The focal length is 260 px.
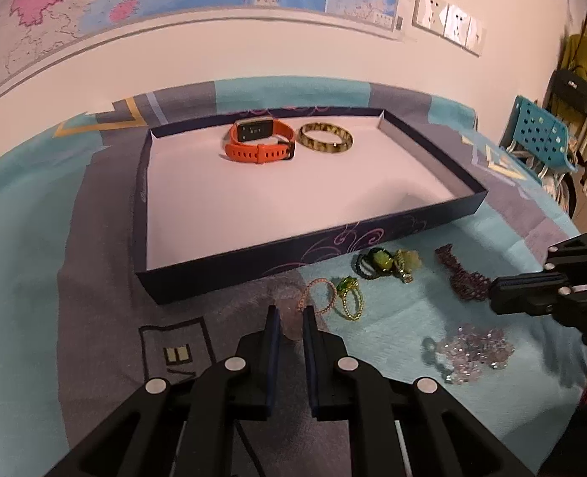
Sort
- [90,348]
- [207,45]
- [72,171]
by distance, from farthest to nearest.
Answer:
[207,45] > [72,171] > [90,348]

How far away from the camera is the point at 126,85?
9.67 inches

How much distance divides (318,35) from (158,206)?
33.3cm

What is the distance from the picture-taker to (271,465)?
0.08 m

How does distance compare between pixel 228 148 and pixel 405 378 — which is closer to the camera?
pixel 405 378

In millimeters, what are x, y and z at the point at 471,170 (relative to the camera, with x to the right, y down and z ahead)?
(249, -97, 291)

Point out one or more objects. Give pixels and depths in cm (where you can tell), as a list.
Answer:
- clear crystal bracelet (472,349)
- blue perforated chair (539,132)
- dark beaded bracelet (463,278)
- pink bracelet (292,320)
- dark blue tray (371,236): 16.4 cm
- tortoiseshell bangle (324,135)

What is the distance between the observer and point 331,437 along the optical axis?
0.09 meters

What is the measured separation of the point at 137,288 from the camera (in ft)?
0.44

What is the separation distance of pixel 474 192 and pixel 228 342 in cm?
26.2

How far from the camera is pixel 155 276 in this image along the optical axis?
4.46 inches

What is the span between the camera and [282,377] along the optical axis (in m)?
0.11

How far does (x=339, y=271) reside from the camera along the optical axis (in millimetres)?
161

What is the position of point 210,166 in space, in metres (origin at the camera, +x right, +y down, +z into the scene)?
(-0.075, -0.066, 0.222)

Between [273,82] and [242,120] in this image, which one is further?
[273,82]

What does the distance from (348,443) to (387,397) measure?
6.1cm

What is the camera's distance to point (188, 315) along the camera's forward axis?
12.9cm

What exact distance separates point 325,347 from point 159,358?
0.284 ft
